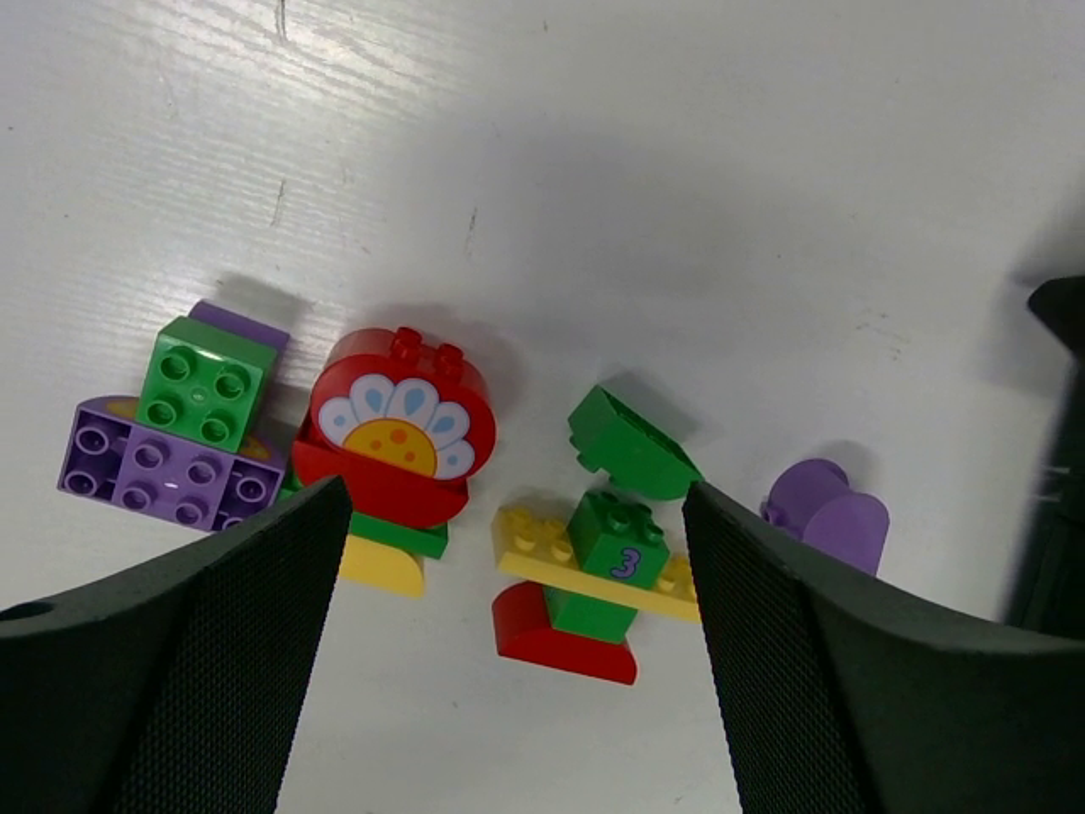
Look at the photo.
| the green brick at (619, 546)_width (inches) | 1.7 |
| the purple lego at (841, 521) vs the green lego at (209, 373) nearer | green lego |
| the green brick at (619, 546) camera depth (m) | 0.256 |
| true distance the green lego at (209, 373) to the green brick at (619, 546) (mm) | 156 |
